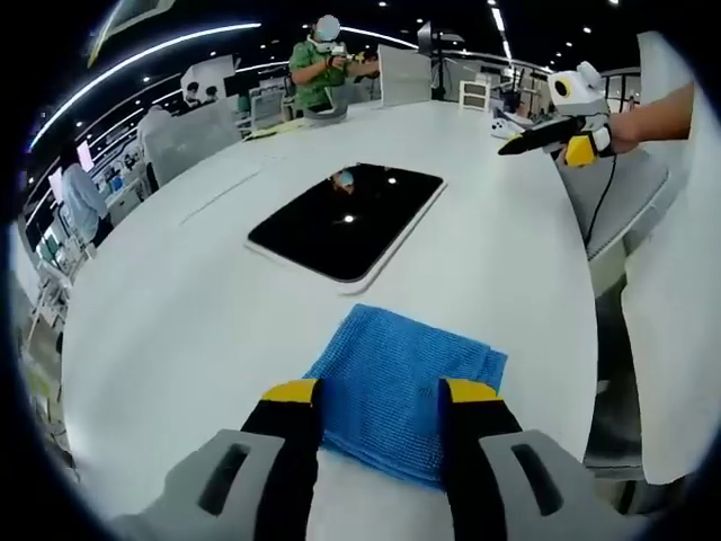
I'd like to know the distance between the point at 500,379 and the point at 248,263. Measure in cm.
24.2 cm
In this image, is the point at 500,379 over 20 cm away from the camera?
nope
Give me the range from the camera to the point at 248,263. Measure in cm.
22.3 cm
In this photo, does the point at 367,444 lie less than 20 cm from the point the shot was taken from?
yep
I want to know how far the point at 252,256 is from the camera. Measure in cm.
23.0 cm
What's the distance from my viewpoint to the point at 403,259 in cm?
20.9 cm
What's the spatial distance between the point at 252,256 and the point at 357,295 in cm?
13.0 cm
